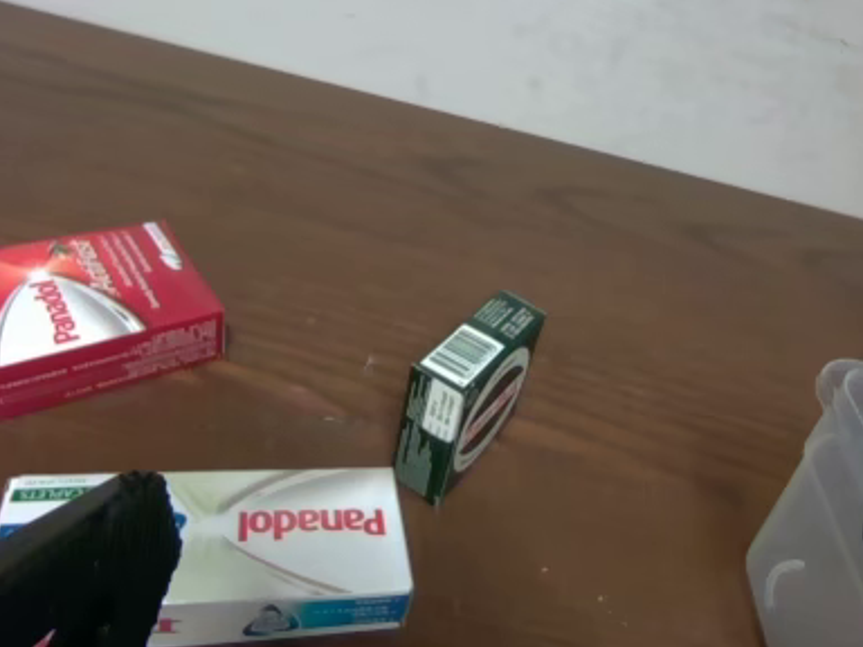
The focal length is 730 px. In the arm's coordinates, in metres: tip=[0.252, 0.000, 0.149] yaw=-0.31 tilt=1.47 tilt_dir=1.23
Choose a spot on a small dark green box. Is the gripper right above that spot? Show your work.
Small dark green box: pixel (466, 380)
Where the gripper would land: below the picture
Gap right in the picture ≈ 0.015 m
Gap up in the picture ≈ 0.132 m
Picture right, in the arm's axes = (cos(yaw), sin(yaw)) = (cos(-0.31), sin(-0.31)) = (0.952, -0.305)
Picture up, in the arm's axes = (-sin(yaw), cos(yaw)) = (0.305, 0.952)
Move = gap right * picture right + gap up * picture up = 0.015 * (0.952, -0.305) + 0.132 * (0.305, 0.952) = (0.055, 0.121) m
Goal = tip + move = (0.252, 0.000) + (0.055, 0.121) = (0.307, 0.121) m
Length of the move = sqrt(0.055^2 + 0.121^2) = 0.133 m
Lined up (within 0.02 m)? 0.133 >= 0.02, so no
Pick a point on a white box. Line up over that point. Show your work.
White box: pixel (291, 569)
Where the gripper would land: below the picture
Gap right in the picture ≈ -0.030 m
Gap up in the picture ≈ 0.074 m
Picture right, in the arm's axes = (cos(yaw), sin(yaw)) = (cos(-0.31), sin(-0.31)) = (0.952, -0.305)
Picture up, in the arm's axes = (-sin(yaw), cos(yaw)) = (0.305, 0.952)
Move = gap right * picture right + gap up * picture up = -0.030 * (0.952, -0.305) + 0.074 * (0.305, 0.952) = (-0.006, 0.080) m
Goal = tip + move = (0.252, 0.000) + (-0.006, 0.080) = (0.246, 0.080) m
Length of the move = sqrt((-0.006)^2 + 0.080^2) = 0.080 m
Lined up already (within 0.02 m)? 0.080 >= 0.02, so no
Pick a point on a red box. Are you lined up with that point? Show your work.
Red box: pixel (86, 308)
Where the gripper would land: below the picture
Gap right in the picture ≈ -0.135 m
Gap up in the picture ≈ 0.168 m
Picture right, in the arm's axes = (cos(yaw), sin(yaw)) = (cos(-0.31), sin(-0.31)) = (0.952, -0.305)
Picture up, in the arm's axes = (-sin(yaw), cos(yaw)) = (0.305, 0.952)
Move = gap right * picture right + gap up * picture up = -0.135 * (0.952, -0.305) + 0.168 * (0.305, 0.952) = (-0.077, 0.201) m
Goal = tip + move = (0.252, 0.000) + (-0.077, 0.201) = (0.175, 0.201) m
Length of the move = sqrt((-0.077)^2 + 0.201^2) = 0.215 m
Lined up (within 0.02 m)? 0.215 >= 0.02, so no
